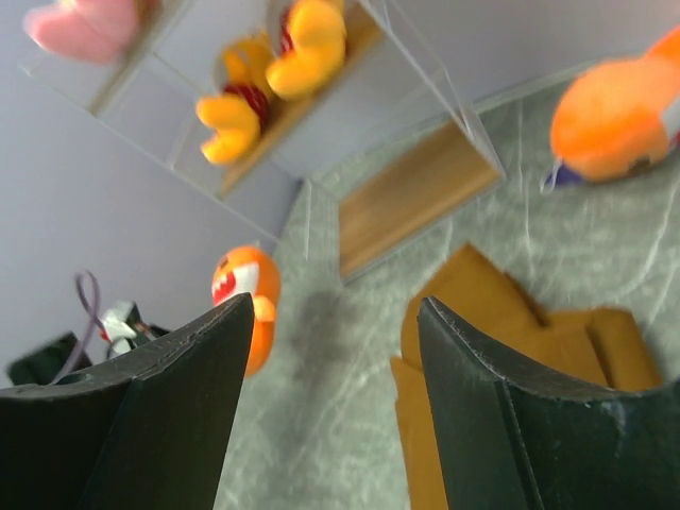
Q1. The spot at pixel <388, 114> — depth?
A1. The depth is 76 cm.

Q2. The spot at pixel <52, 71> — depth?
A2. The depth is 46 cm.

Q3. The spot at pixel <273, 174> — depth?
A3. The depth is 100 cm.

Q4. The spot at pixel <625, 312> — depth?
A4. The depth is 34 cm.

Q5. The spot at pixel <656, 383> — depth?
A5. The depth is 31 cm.

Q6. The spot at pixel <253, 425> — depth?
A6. The depth is 67 cm.

